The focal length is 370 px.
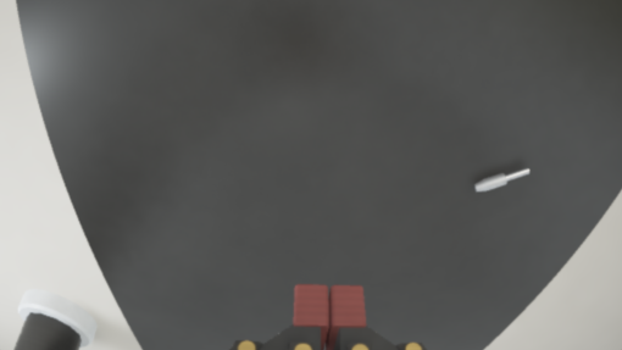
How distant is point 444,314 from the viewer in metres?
0.322

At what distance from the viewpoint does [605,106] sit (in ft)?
0.597

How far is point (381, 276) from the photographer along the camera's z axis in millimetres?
275

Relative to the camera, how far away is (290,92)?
177mm

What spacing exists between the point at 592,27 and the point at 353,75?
0.138 m

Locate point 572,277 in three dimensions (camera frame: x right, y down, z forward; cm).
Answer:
(26.7, 10.0, 30.5)

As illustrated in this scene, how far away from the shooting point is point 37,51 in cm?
14.9

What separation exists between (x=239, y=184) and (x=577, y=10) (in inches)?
8.34

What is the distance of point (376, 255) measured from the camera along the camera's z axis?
0.848 feet

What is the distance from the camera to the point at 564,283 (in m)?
0.310

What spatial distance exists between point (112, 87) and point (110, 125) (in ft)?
0.079

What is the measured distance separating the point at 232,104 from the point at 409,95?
8.8 centimetres

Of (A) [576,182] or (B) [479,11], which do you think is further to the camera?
(A) [576,182]

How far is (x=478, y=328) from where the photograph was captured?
13.84 inches

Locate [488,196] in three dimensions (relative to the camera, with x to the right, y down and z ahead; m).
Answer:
(0.117, 0.014, 0.226)

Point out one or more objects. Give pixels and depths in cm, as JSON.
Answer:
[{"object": "plug", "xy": [499, 179], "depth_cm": 20.9}]

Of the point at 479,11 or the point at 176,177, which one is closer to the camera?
the point at 479,11
